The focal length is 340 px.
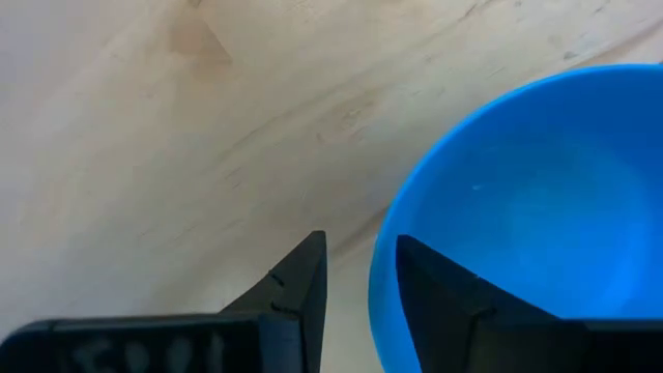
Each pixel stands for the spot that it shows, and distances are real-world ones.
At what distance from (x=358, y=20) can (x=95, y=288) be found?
16.1cm

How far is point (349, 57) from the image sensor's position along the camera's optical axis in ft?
0.413

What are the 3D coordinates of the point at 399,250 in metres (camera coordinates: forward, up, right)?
(0.098, -0.018, 0.019)

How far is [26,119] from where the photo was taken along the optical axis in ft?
0.451

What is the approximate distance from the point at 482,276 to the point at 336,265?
0.059 meters

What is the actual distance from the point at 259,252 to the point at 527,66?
12.7 cm

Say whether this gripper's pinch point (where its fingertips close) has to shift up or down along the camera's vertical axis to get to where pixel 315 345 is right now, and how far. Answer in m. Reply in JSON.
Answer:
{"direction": "down", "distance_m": 0.021}

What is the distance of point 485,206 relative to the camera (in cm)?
13.0

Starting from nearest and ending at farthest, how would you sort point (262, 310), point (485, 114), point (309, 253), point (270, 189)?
point (262, 310)
point (309, 253)
point (485, 114)
point (270, 189)

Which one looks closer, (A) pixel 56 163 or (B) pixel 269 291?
(B) pixel 269 291

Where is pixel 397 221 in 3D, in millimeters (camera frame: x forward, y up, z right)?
(122, -12, 23)

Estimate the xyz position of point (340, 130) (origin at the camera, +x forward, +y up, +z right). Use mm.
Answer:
(131, 23, 2)

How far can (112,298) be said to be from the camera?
0.150 meters

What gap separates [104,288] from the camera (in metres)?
0.150

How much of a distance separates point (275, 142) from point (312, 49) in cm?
3.8

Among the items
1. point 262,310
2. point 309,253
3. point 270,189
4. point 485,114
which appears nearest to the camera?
point 262,310

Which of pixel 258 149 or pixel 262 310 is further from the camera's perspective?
pixel 258 149

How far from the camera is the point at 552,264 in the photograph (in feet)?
0.437

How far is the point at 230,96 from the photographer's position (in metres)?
0.131

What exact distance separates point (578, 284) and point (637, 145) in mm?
57

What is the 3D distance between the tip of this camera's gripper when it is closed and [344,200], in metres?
0.031

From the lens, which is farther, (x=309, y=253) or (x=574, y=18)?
(x=574, y=18)

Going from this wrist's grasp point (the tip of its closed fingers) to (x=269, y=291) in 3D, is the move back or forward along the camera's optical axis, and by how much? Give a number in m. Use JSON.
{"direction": "back", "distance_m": 0.043}

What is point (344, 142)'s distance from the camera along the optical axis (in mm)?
132

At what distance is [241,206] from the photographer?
0.456 ft

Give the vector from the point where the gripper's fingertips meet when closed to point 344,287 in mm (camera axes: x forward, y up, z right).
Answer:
(33, -23, -6)

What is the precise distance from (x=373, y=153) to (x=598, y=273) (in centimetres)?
10.2
